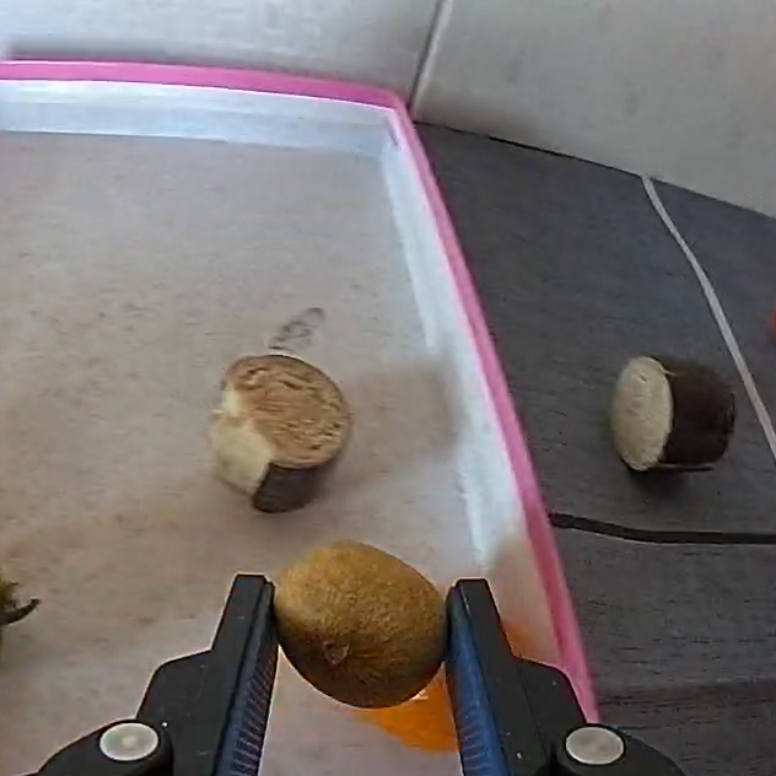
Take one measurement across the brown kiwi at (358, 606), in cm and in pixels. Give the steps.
Real size ~ 2.6 cm
Opposite edges: (358, 543), (358, 709)
Apparent size = 709 - 543 = 166 px
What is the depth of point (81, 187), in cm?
25.1
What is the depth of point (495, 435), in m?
0.18
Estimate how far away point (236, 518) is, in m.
0.18
